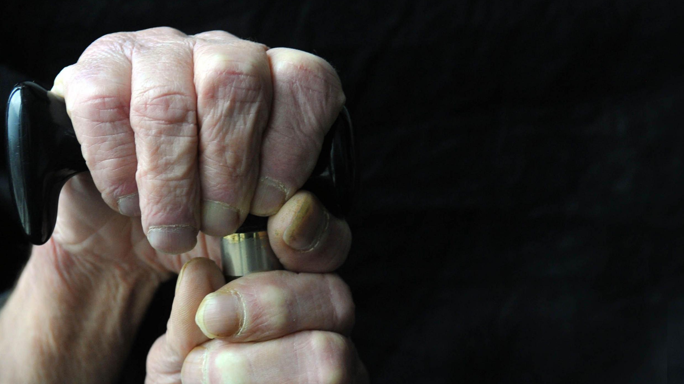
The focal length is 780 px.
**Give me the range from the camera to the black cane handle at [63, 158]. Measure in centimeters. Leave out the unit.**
25.9

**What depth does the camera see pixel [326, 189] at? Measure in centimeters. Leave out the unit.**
27.2

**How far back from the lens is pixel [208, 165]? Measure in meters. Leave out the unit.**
0.257

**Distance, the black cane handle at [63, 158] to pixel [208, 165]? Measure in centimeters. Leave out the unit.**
4.9

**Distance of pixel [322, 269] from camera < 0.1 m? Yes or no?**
No.

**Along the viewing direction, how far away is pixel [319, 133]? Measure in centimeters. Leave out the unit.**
26.5

